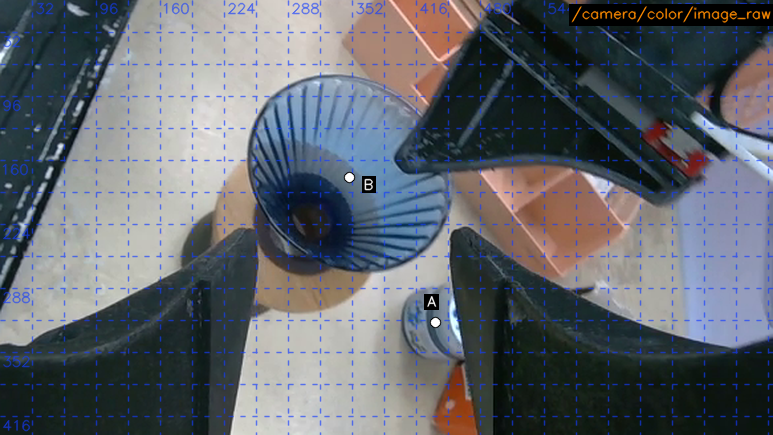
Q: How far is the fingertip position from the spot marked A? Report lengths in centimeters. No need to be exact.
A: 30 centimetres.
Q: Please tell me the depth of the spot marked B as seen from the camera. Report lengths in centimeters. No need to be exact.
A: 28 centimetres.
